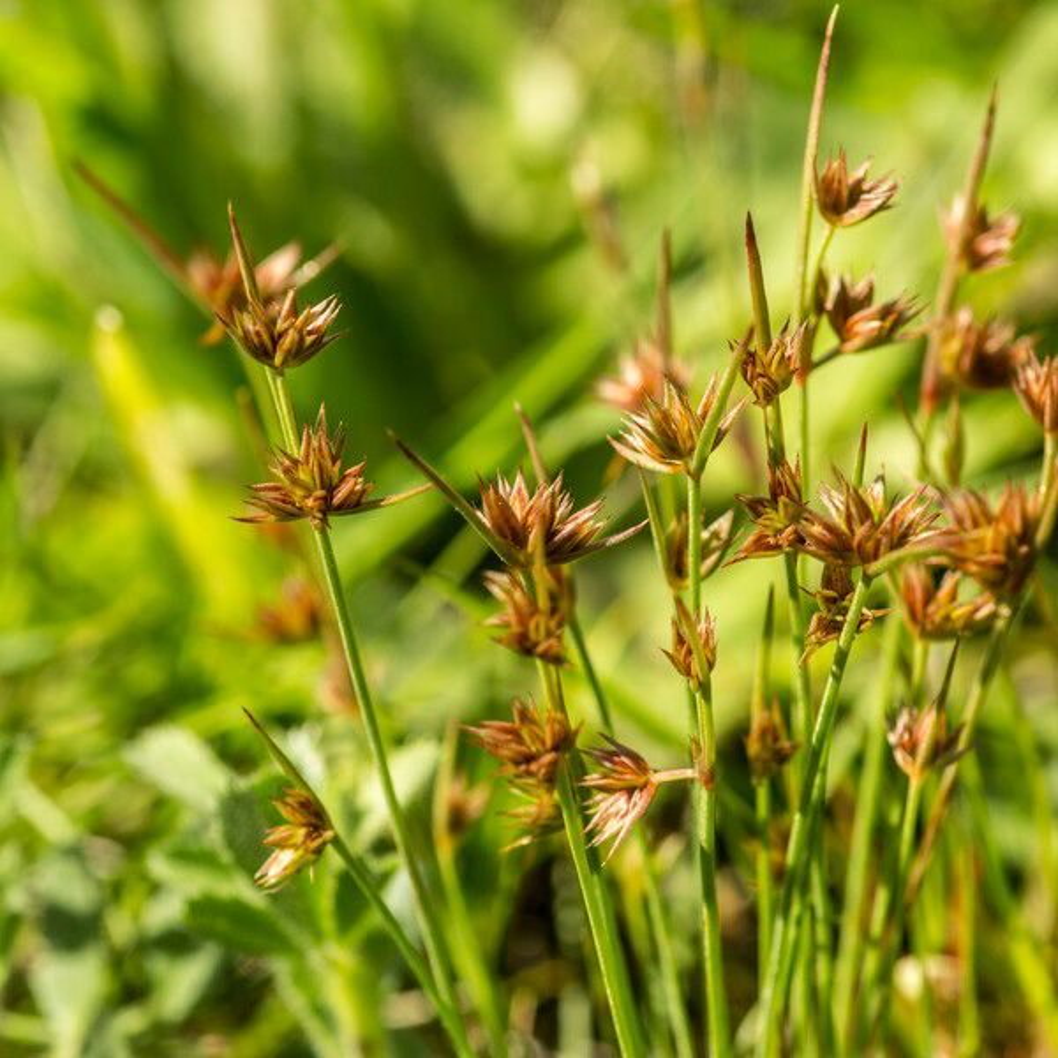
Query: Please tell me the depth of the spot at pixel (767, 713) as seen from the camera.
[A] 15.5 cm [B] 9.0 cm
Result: [A] 15.5 cm
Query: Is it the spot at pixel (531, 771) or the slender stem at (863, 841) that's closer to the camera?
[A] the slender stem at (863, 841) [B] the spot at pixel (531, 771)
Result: [B] the spot at pixel (531, 771)
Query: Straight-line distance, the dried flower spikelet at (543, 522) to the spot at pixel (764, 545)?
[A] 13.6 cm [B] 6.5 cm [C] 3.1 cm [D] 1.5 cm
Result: [D] 1.5 cm
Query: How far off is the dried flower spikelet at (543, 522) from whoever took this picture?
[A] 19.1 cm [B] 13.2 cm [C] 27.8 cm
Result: [B] 13.2 cm
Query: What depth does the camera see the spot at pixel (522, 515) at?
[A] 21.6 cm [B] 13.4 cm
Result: [B] 13.4 cm
